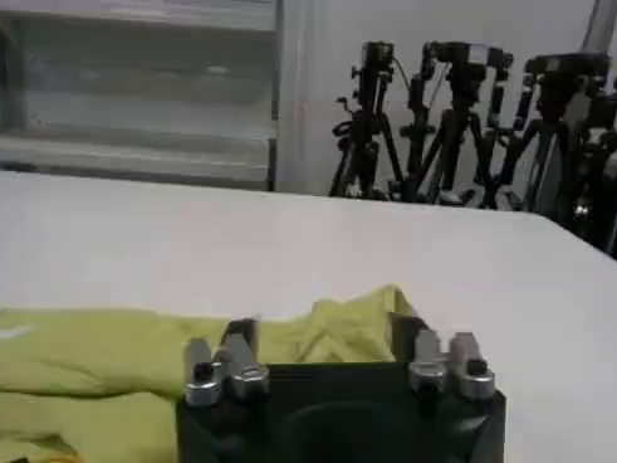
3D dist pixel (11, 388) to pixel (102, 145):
3.7 feet
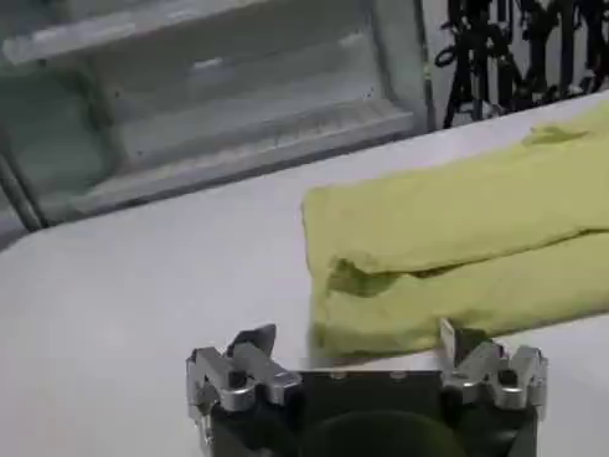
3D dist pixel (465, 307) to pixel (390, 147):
1.3 feet
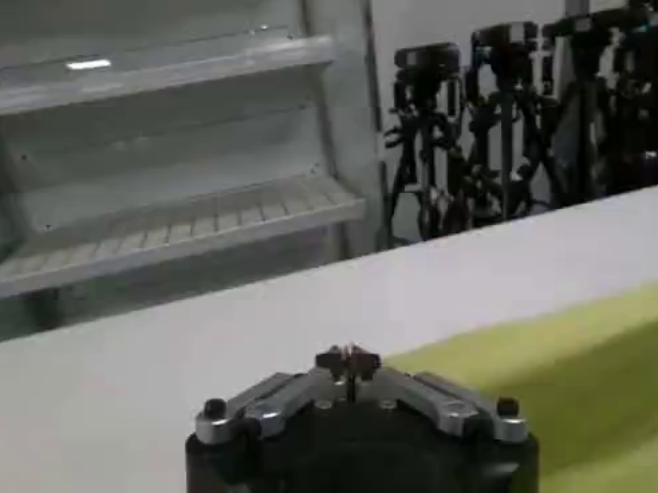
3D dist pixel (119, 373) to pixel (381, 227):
2.2 feet
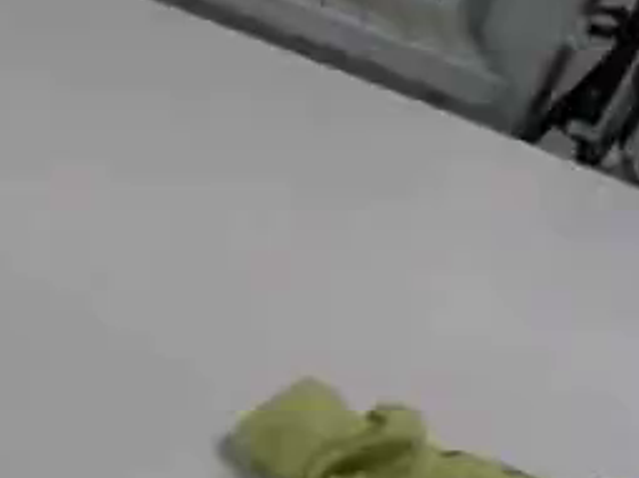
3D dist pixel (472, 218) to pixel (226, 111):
0.5 feet
